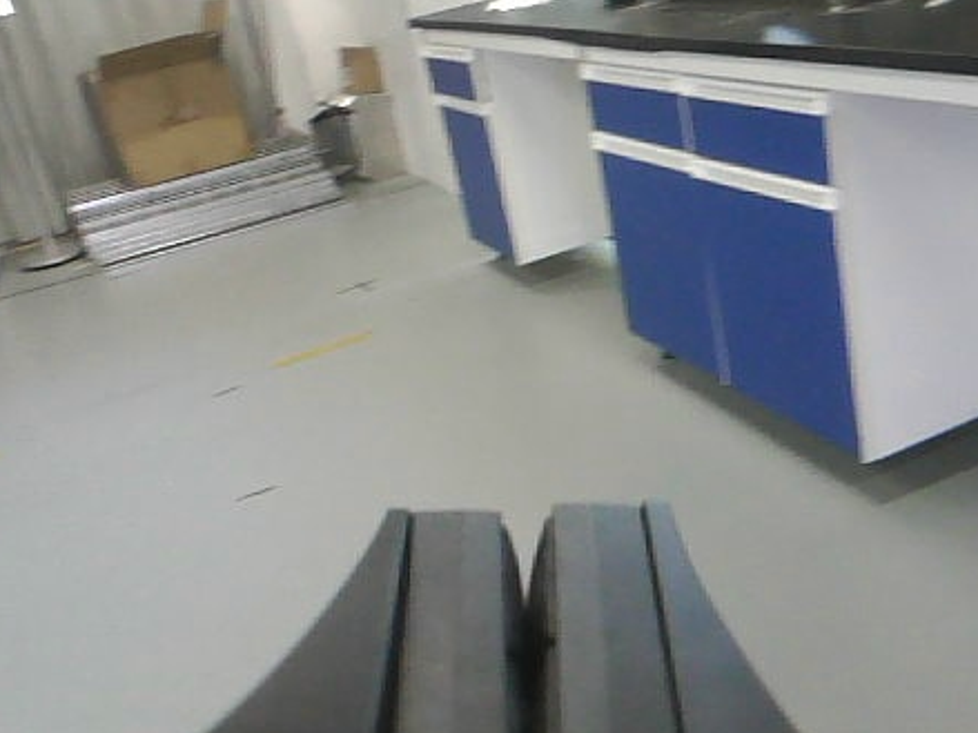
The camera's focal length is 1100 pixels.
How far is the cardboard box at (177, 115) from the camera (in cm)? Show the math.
Real size ~ 53.3 cm
Opposite edges: (158, 42), (193, 173)
Apparent size = sqrt((193 - 158)**2 + (173 - 42)**2) = 136 px
Distance = focal length * real size / apparent size = 1100 * 53.3 / 136 = 431.1 cm
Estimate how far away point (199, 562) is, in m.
2.01
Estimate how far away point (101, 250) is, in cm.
413.6
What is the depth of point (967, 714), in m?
1.36
